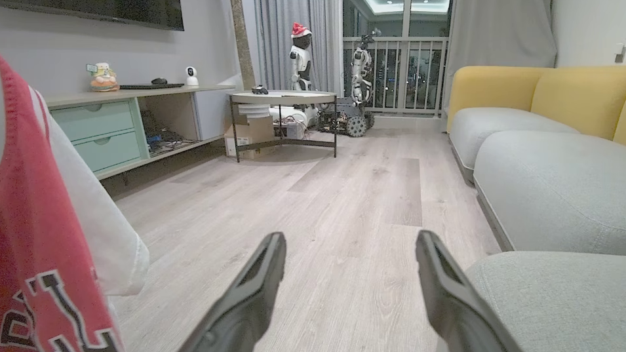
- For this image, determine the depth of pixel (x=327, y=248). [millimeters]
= 1235
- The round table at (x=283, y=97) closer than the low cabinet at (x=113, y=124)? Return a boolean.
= false
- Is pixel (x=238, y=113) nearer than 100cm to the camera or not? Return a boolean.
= false
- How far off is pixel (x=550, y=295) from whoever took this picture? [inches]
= 14.9
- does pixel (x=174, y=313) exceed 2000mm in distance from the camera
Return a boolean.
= false
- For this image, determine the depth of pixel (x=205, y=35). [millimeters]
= 2963
